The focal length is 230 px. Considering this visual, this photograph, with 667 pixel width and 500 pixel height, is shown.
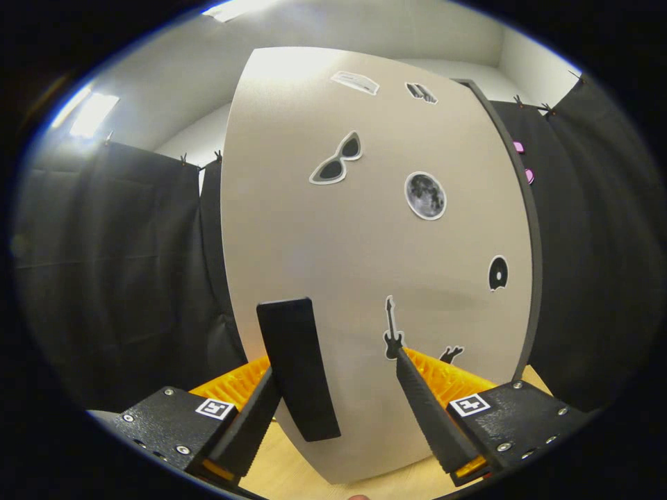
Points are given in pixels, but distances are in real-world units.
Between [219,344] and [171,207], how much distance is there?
2.667 feet

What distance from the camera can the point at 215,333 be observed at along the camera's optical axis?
2.934 ft

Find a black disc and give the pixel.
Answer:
(498, 273)

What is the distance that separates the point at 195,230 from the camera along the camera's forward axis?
1.030 meters

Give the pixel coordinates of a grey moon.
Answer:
(426, 196)

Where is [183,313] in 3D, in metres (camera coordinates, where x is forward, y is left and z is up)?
(0.834, 0.690, -0.320)

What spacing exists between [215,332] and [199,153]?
131.9 cm

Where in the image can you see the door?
(372, 236)

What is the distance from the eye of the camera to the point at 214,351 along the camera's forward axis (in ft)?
2.800

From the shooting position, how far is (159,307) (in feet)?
2.461

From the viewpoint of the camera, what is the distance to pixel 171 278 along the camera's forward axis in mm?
851

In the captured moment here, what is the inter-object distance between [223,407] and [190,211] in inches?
48.97

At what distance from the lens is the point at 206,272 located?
3.265 feet

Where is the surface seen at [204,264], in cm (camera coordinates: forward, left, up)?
(100.5, 64.3, -7.4)

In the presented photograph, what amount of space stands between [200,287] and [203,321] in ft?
0.599

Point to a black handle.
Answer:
[297, 368]

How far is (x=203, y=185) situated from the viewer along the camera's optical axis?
1.107 meters

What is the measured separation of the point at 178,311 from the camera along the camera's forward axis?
2.688 feet

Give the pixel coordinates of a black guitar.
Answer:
(391, 329)
